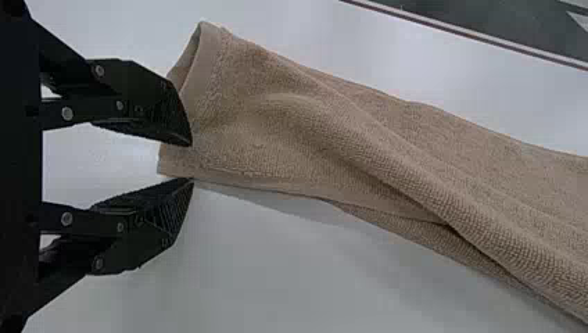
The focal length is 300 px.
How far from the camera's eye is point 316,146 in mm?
218

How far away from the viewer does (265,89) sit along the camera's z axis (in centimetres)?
23.4

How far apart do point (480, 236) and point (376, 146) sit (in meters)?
0.088

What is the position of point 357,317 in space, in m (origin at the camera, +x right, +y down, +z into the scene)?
(0.035, 0.084, 0.165)

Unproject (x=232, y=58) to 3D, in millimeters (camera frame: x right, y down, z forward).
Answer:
(-47, -81, 228)

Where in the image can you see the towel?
(312, 139)

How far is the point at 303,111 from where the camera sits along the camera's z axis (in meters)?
0.217

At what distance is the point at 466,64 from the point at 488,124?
0.118 meters

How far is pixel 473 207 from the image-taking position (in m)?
0.197

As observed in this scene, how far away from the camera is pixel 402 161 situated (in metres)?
0.206

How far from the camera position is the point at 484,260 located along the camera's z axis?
199 millimetres

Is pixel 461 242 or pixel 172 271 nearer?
pixel 172 271

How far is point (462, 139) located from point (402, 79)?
3.97 inches

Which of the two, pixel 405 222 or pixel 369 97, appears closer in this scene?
pixel 405 222

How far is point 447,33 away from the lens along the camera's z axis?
16.92 inches

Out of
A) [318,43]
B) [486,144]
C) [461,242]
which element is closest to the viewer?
[461,242]

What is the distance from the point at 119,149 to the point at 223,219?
0.092m

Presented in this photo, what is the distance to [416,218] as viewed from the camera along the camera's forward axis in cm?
20.8
